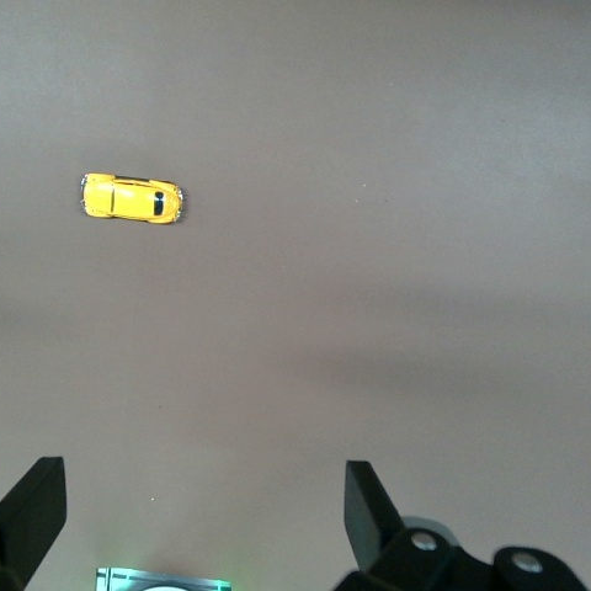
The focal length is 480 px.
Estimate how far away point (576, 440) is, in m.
0.618
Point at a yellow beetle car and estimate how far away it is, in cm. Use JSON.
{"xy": [110, 196], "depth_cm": 51.2}
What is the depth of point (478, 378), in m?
0.596
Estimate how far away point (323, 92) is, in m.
0.510
